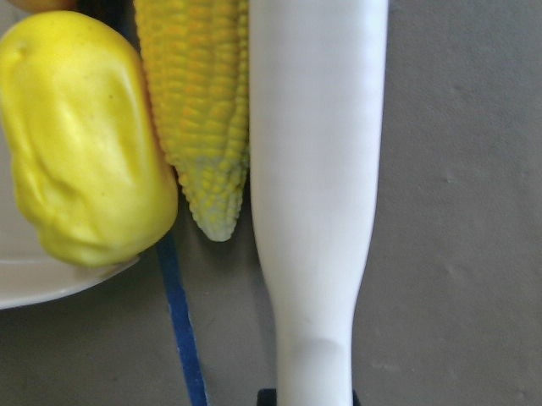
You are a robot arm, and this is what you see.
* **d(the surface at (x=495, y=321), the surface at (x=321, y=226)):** 0.123 metres
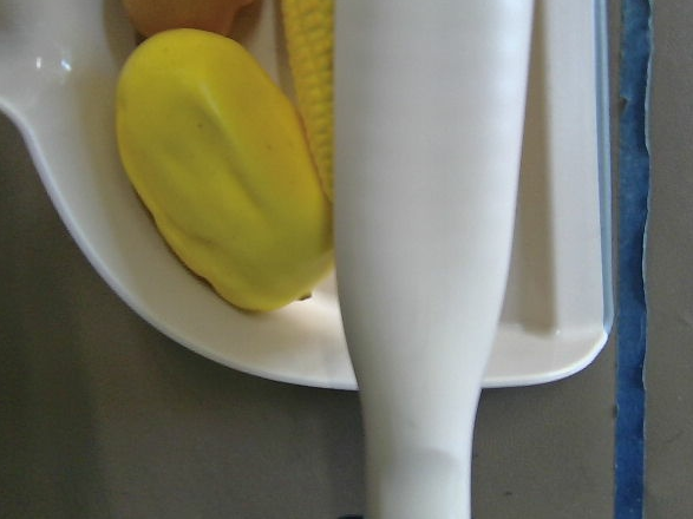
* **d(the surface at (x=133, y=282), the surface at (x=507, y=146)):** 0.112 metres
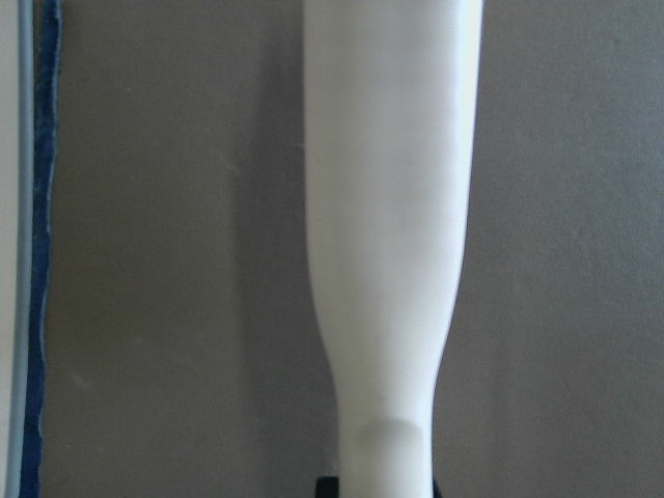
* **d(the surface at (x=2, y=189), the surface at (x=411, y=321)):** 0.177 metres
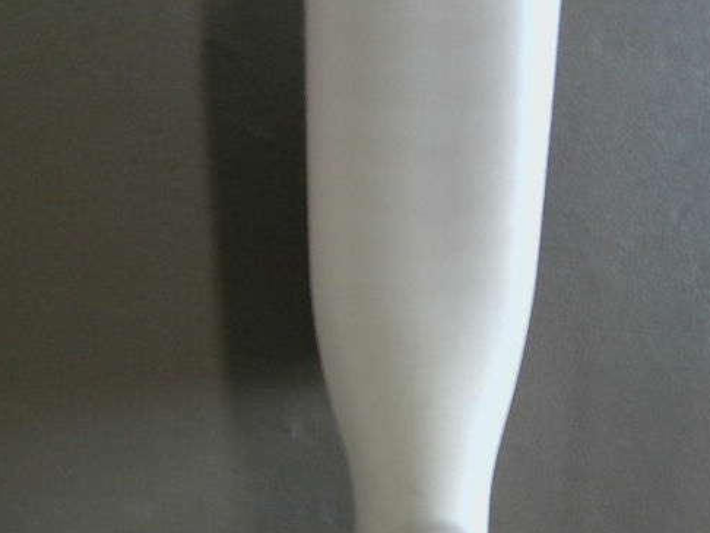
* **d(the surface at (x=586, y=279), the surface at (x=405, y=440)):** 0.084 metres
